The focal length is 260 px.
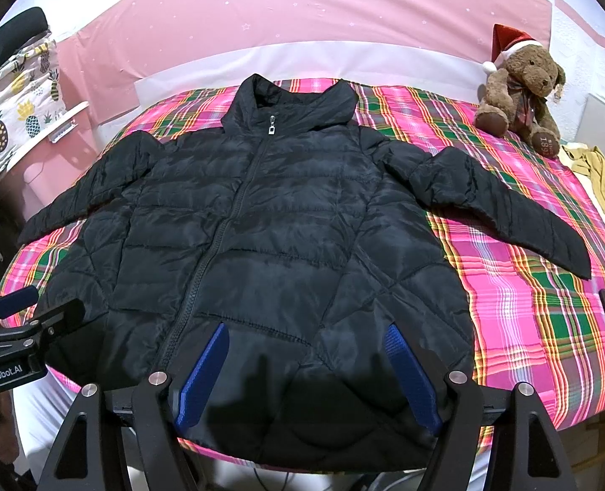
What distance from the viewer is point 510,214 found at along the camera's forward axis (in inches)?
11.96

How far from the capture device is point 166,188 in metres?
0.349

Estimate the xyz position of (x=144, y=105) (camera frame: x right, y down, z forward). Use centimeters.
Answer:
(-72.3, -65.1, 89.8)

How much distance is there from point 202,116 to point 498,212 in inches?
29.23

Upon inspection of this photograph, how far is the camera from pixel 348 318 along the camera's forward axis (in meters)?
0.209

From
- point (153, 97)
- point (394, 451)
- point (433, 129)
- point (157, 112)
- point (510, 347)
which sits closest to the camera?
point (394, 451)

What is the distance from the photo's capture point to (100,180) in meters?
0.369

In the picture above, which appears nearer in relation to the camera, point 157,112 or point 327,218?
point 327,218

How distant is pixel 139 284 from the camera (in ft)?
0.777

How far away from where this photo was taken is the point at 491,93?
1.716 ft

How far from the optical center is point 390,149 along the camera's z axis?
1.278 ft

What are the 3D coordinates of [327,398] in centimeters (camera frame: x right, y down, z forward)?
(1.8, 11.0, 16.3)

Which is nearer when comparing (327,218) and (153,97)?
(327,218)

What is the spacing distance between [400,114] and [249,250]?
609 millimetres

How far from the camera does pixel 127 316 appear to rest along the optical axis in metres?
0.210

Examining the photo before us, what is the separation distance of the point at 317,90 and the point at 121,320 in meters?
0.805

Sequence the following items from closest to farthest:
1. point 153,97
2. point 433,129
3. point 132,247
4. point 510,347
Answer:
1. point 510,347
2. point 132,247
3. point 433,129
4. point 153,97

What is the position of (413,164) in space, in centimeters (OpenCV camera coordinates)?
(16.5, -12.2, 35.0)

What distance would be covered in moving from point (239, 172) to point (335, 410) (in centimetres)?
34.2

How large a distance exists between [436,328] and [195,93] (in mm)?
1040

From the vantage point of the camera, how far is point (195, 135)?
18.45 inches

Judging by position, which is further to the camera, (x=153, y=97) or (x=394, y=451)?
(x=153, y=97)

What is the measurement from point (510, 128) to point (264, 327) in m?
0.962
